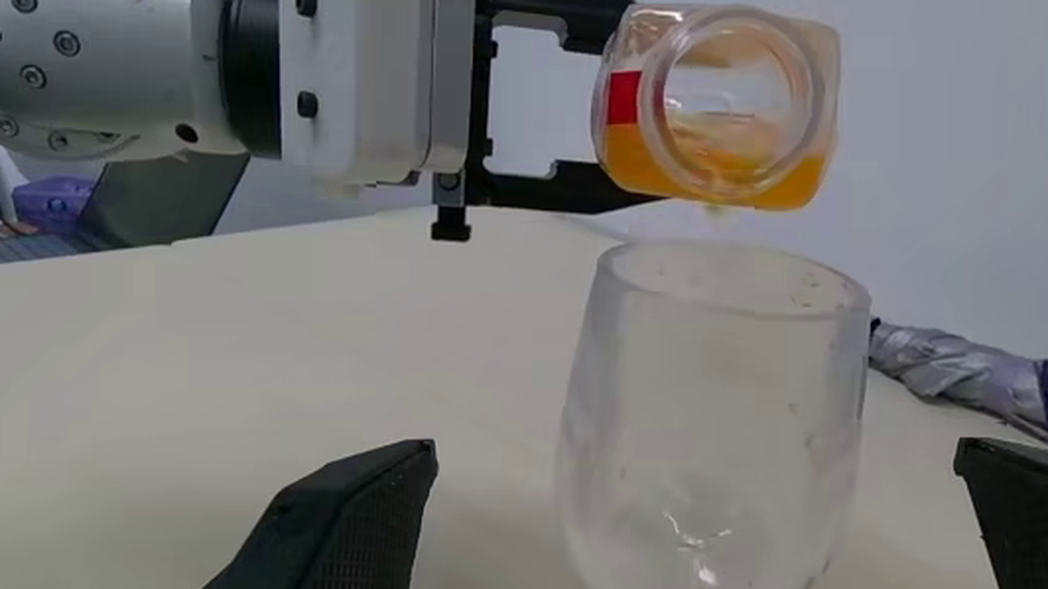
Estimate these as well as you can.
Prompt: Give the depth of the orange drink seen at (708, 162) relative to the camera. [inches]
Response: approximately 6.9 in

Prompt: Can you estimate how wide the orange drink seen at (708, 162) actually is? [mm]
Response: approximately 55 mm

